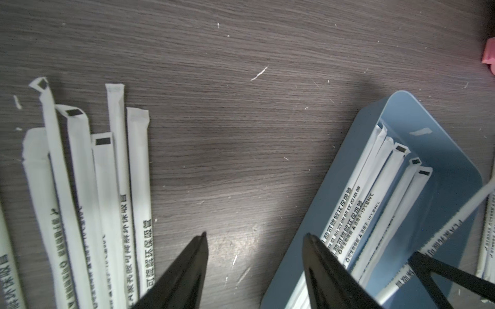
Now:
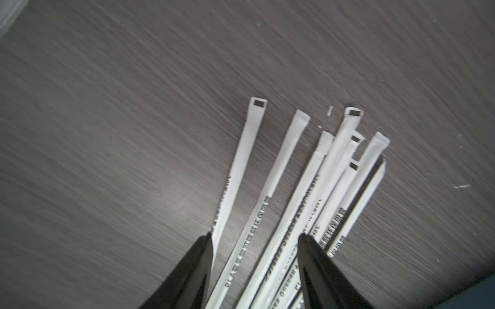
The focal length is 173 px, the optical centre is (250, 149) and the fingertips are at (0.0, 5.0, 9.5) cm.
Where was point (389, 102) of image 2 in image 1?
[98, 42]
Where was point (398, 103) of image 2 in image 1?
[111, 37]
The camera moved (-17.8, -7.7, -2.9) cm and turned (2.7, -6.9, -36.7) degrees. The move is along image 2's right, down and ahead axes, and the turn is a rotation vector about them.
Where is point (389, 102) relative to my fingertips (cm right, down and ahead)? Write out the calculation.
In image 1: (98, 42)
Lens distortion: small
Without the rotation = (98, 42) rotated by (-2.7, 6.9, 36.7) degrees = (214, 3)
Disparity in x = 214 - 389 = -175 px
Pixels from centre = 214 - 250 = -36 px
Depth = (focal length * move right - pixels from centre * move ahead) / disparity = (173 * (-17.8) - (-36) * (-2.9)) / (-175) = (-3079.4 - 104.4) / (-175) = -3183.8 / (-175) = 18.2 cm
Right of the camera: about 14.6 cm
Down from the camera: about -4.6 cm
From the fingertips = (right, down, depth) - fingertips = (14.6, -4.6, 18.2) - (0.0, 5.0, 9.5) = (14.6, -9.6, 8.7) cm
Would the fingertips close on that exact spot? no
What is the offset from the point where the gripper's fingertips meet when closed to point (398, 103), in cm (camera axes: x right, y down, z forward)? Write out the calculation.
In image 1: (111, 37)
Lens distortion: small
Without the rotation = (111, 37) rotated by (-2.7, 6.9, 36.7) degrees = (226, 5)
Disparity in x = 226 - 398 = -172 px
Pixels from centre = 226 - 250 = -24 px
Depth = (focal length * move right - pixels from centre * move ahead) / disparity = (173 * (-17.8) - (-24) * (-2.9)) / (-172) = (-3079.4 - 69.6) / (-172) = -3149 / (-172) = 18.3 cm
Right of the camera: about 15.6 cm
Down from the camera: about -4.6 cm
From the fingertips = (right, down, depth) - fingertips = (15.6, -4.6, 18.3) - (0.0, 5.0, 9.5) = (15.6, -9.6, 8.8) cm
Would the fingertips close on that exact spot? no
